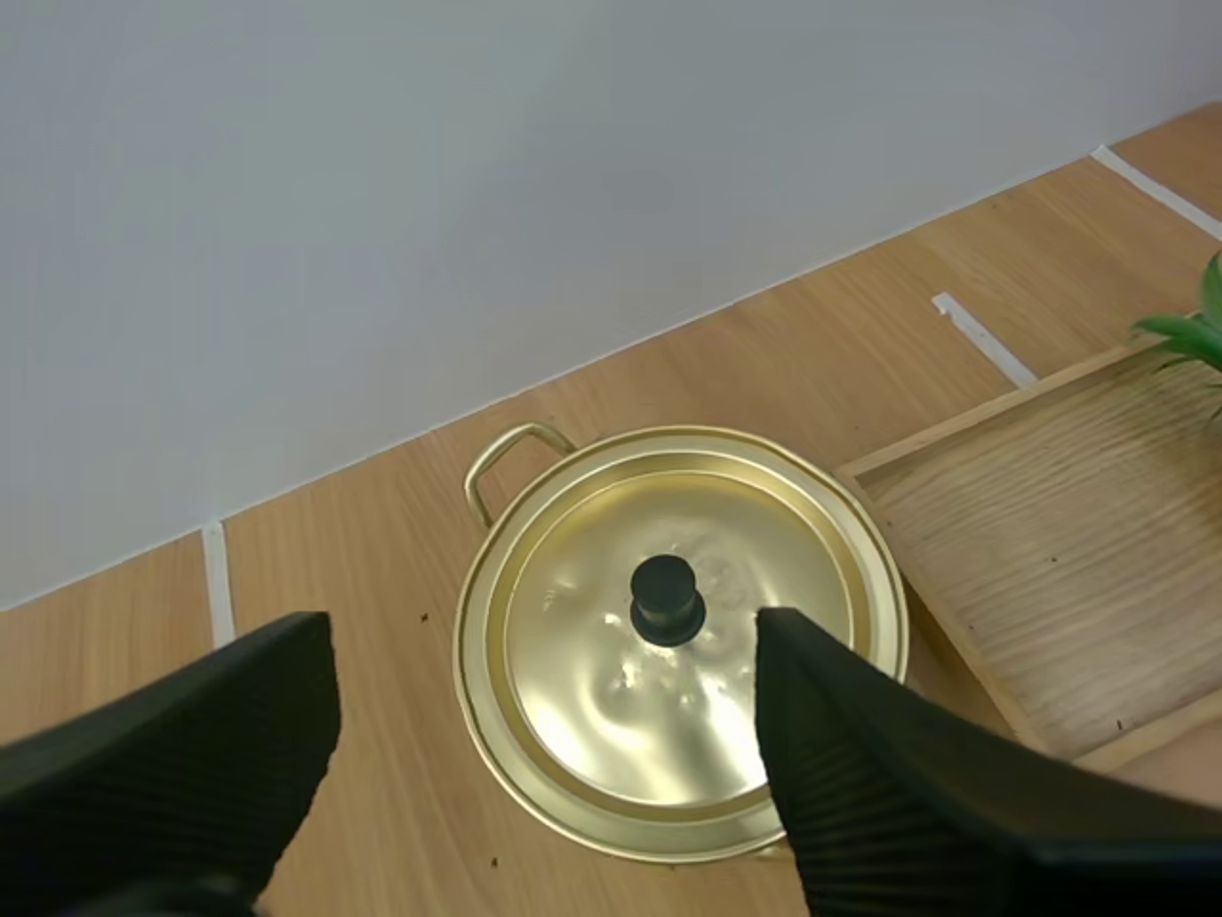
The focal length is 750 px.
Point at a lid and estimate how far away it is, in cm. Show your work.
Pixel: (631, 709)
Endpoints: (533, 813), (808, 461)
Span in pixels = sqrt((808 - 533)**2 + (813 - 461)**2) = 447 px
True span ~ 16.9 cm
Distance from the camera = focal length * true span / span in pixels = 750 * 16.9 / 447 = 28.4 cm
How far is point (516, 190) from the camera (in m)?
0.353
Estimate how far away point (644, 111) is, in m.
0.347
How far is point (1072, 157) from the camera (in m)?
0.492
